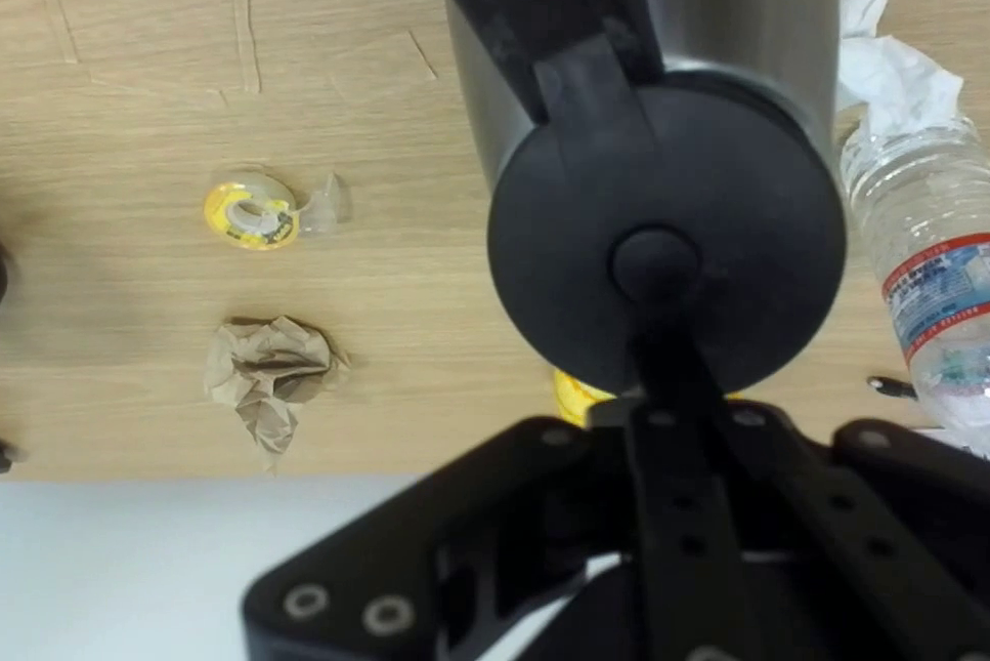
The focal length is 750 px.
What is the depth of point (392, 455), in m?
0.74
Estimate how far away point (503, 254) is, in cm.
15.9
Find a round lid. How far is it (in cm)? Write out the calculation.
Pixel: (692, 237)
Opposite edges: (487, 238), (845, 234)
Size in pixels = sqrt((845 - 487)^2 + (238 - 234)^2) = 358 px
Actual size: about 7.2 cm
Depth = focal length * actual size / size in pixels = 750 * 7.2 / 358 = 15.1 cm
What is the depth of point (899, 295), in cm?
32.3
